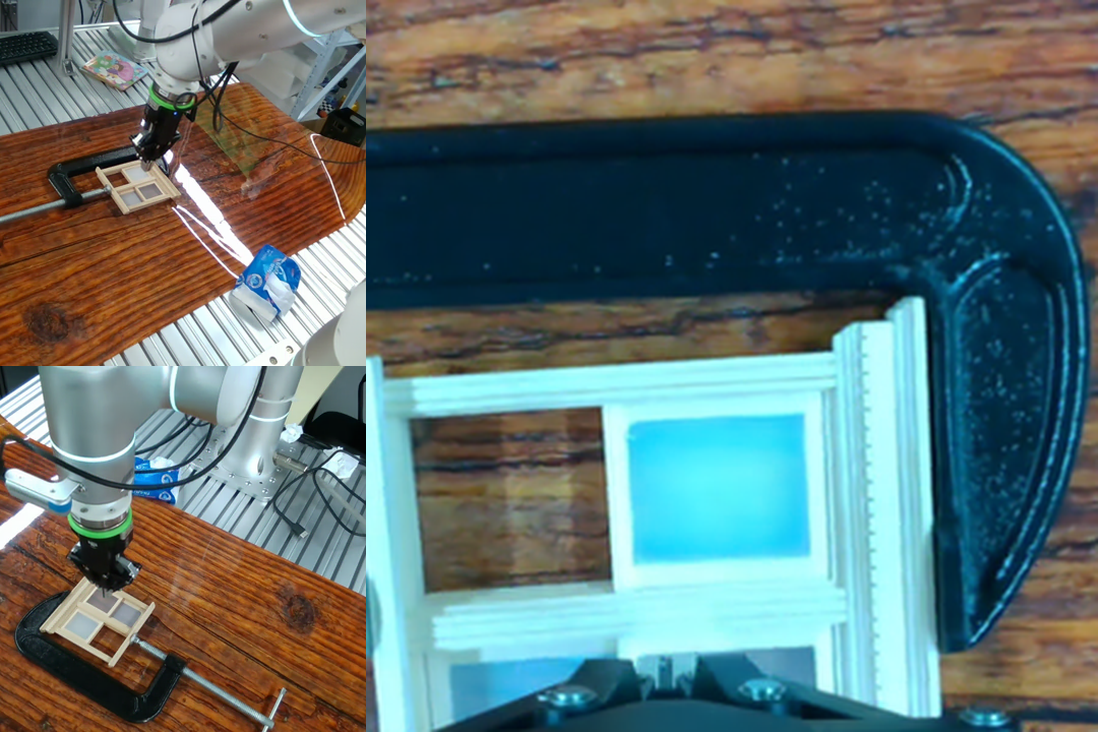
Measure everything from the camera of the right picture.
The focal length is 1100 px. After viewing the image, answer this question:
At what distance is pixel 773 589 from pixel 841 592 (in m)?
0.018

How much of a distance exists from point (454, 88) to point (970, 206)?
0.456ft

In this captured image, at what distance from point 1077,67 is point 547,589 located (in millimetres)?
200

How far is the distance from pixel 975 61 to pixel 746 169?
68 mm

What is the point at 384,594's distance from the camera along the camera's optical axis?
281mm

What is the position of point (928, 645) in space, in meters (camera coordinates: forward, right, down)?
(0.289, 0.051, 0.073)

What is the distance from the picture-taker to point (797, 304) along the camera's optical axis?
0.301m

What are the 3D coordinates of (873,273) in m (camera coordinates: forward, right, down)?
(0.283, 0.036, -0.024)

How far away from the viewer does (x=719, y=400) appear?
0.293 metres

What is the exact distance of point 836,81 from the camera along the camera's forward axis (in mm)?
296

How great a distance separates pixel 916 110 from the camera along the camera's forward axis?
0.936 ft

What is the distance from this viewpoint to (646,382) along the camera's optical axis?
28.7cm

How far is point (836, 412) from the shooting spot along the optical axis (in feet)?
0.955

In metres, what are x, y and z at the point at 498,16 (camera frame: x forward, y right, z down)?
(0.292, -0.062, -0.093)

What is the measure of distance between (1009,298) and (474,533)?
0.158 m

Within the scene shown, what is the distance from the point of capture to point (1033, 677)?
1.029 ft

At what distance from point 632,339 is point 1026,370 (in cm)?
10.4

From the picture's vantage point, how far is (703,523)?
0.299 metres
